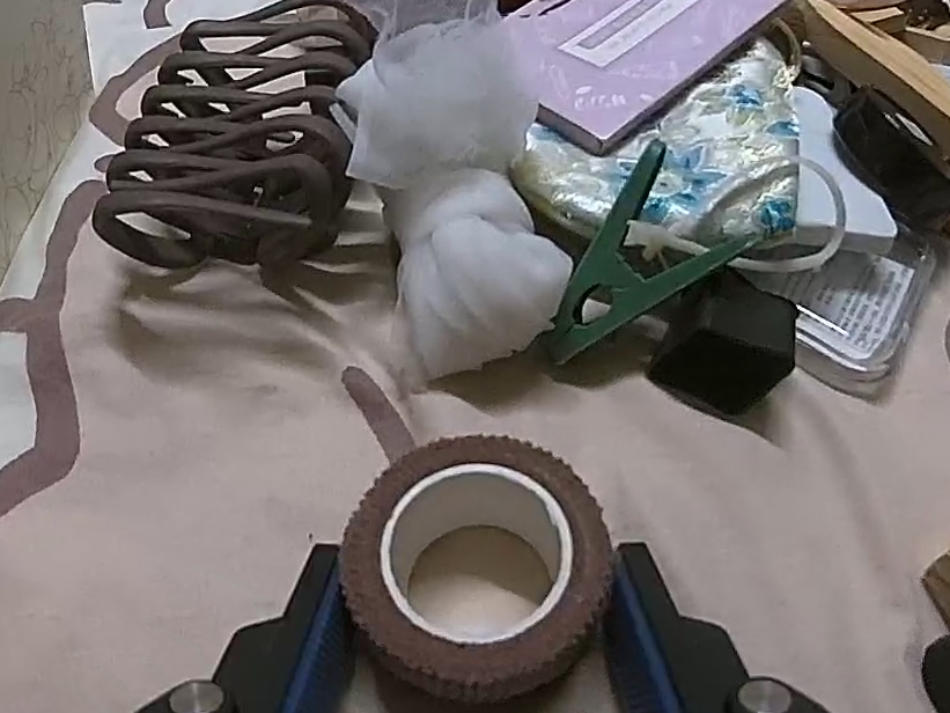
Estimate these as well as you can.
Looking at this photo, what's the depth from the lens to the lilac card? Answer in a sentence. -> Along the camera's viewing axis, the lilac card is 19.1 centimeters out.
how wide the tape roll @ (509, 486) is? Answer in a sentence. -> The span of the tape roll @ (509, 486) from edge to edge is 4.1 centimeters.
